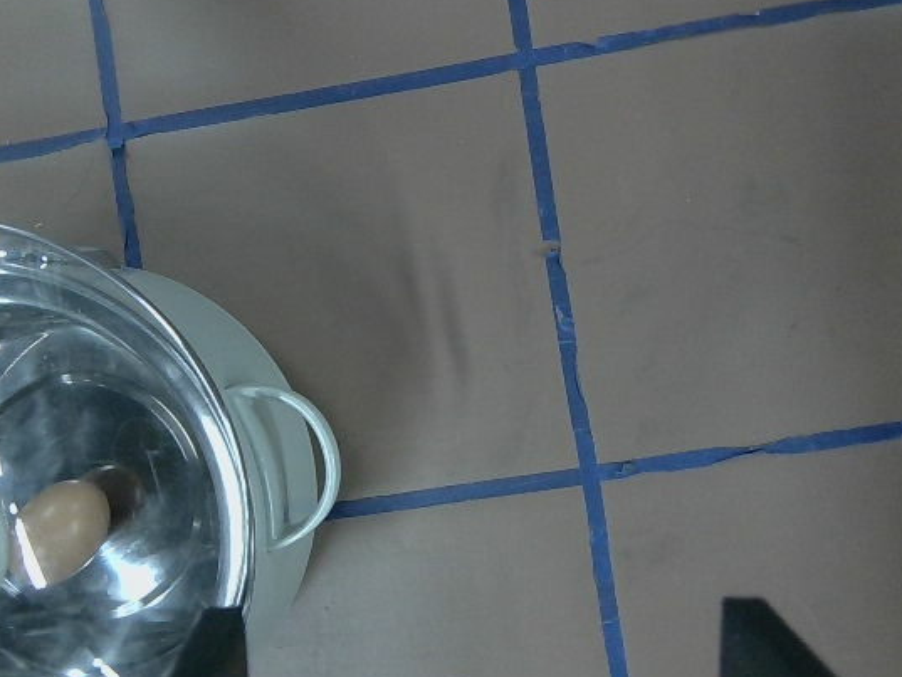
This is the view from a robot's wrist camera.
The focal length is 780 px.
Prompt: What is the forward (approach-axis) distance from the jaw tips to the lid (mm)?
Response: 250 mm forward.

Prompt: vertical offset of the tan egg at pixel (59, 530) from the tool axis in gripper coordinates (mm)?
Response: The gripper's vertical error to the tan egg at pixel (59, 530), expressed in its own frame, is 61 mm down.

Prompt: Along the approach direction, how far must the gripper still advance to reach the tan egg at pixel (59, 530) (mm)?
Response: 217 mm forward.

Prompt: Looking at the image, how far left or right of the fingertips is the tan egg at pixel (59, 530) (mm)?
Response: For the tan egg at pixel (59, 530): 189 mm to the left.

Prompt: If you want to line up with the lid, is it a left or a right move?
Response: Left, judging by the image.

